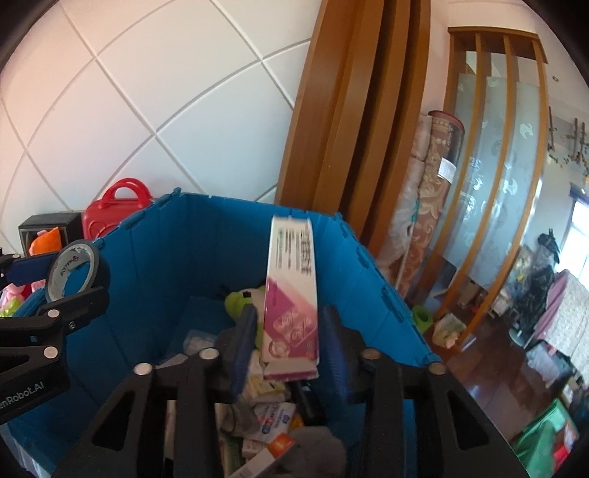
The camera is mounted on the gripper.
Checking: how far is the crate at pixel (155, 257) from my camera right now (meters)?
I'd say 0.370 meters.
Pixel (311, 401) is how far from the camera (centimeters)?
I'd say 32.7 centimeters.
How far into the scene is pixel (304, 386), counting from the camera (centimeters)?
35.4 centimeters or so.
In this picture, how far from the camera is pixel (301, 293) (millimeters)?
I'd estimate 122 millimeters.
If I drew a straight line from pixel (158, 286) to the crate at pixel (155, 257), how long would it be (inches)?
Looks like 2.4 inches.
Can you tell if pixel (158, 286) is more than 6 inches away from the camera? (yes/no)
yes
